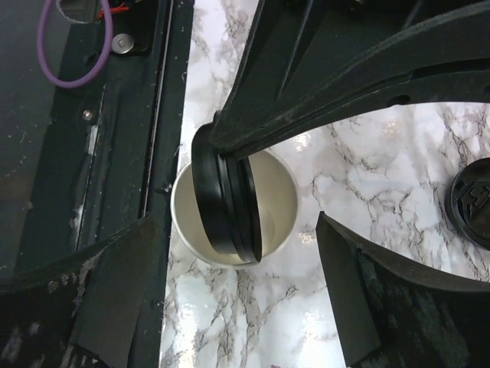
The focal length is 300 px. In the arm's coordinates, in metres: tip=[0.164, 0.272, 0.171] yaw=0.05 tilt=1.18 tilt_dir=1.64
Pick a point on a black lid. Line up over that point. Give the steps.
Black lid: pixel (223, 179)
Spot straight below the gripper: (234, 225)
Offset right in the image ≈ -0.003 m
Offset up in the image ≈ 0.017 m
Image right, in the arm's axes = (cos(yaw), sin(yaw)) = (cos(0.05), sin(0.05)) = (0.999, 0.050)
Image up, in the arm's axes = (-sin(yaw), cos(yaw)) = (-0.050, 0.999)
Move = offset right * image right + offset up * image up = -0.003 * (0.999, 0.050) + 0.017 * (-0.050, 0.999) = (-0.004, 0.017) m
New position = tip + move = (0.164, 0.272) + (-0.004, 0.017) = (0.160, 0.289) m
Length of the move = sqrt((-0.004)^2 + 0.017^2) = 0.017 m
Already lined up (within 0.02 m)? 0.017 < 0.02, so yes
